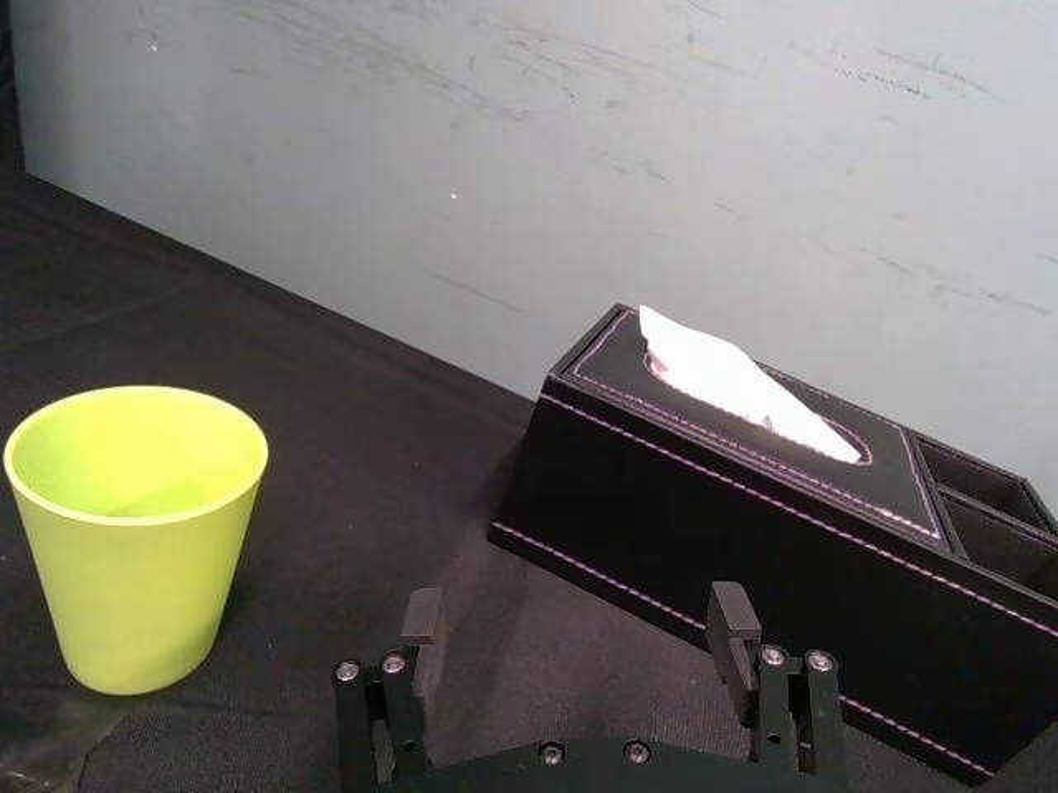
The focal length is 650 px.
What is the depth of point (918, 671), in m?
0.26
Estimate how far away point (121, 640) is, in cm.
18.4
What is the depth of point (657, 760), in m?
0.12
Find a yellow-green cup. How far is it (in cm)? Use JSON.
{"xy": [138, 529], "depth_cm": 15.7}
